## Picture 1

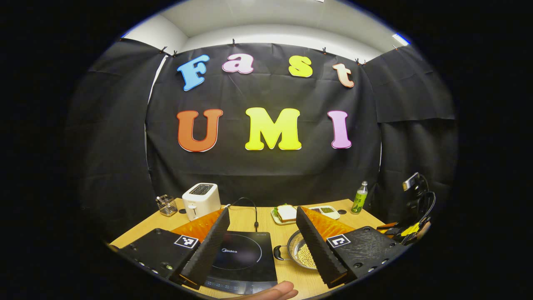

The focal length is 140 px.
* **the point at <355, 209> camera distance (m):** 0.488
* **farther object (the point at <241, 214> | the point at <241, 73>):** point at <241, 73>
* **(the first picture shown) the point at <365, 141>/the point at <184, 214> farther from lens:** point at <365, 141>
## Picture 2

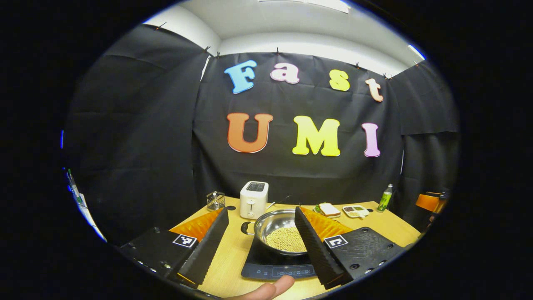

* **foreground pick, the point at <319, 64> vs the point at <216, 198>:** point at <216, 198>
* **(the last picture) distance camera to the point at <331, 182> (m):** 0.800
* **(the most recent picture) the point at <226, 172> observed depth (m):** 0.836
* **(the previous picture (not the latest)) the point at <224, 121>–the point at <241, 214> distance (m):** 0.595
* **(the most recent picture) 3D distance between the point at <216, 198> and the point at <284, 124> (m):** 0.651
